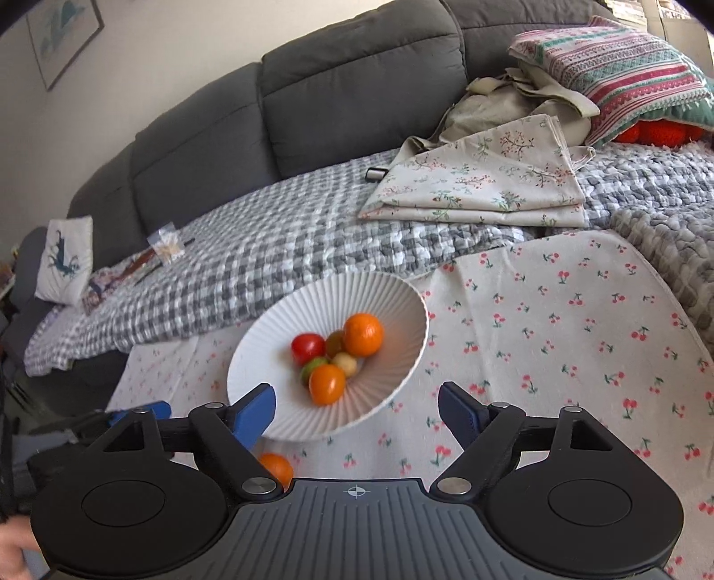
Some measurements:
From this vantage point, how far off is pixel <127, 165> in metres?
0.977
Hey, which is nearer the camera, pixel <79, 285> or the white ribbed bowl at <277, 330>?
white ribbed bowl at <277, 330>
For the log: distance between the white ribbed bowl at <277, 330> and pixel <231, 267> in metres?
0.182
